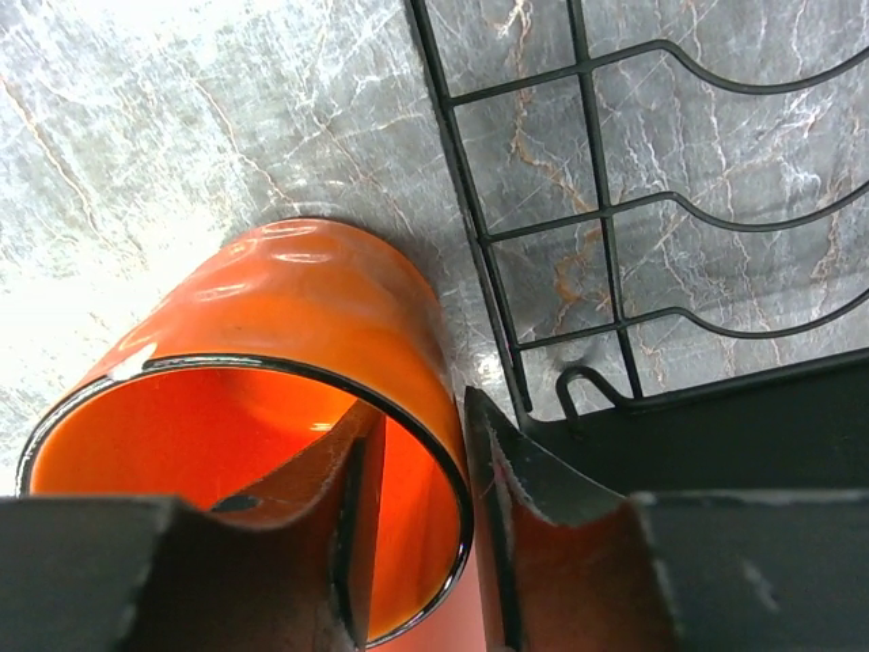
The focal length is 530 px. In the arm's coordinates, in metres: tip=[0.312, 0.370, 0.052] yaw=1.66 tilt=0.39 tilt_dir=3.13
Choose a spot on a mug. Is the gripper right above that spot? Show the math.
Mug: at (258, 341)
Going straight down, the gripper lands at: (421, 338)
Offset right in the image ~ -0.030 m
Offset up in the image ~ 0.042 m
Image right, in the arm's axes = (cos(yaw), sin(yaw)) = (cos(1.66), sin(1.66)) = (-0.089, 0.996)
Image up, in the arm's axes = (-sin(yaw), cos(yaw)) = (-0.996, -0.089)
Move = offset right * image right + offset up * image up = -0.030 * (-0.089, 0.996) + 0.042 * (-0.996, -0.089) = (-0.039, -0.034) m
New position = tip + move = (0.312, 0.370) + (-0.039, -0.034) = (0.273, 0.336) m
Length of the move = sqrt((-0.039)**2 + (-0.034)**2) = 0.052 m
Lined up (within 0.02 m)? 0.052 >= 0.02, so no
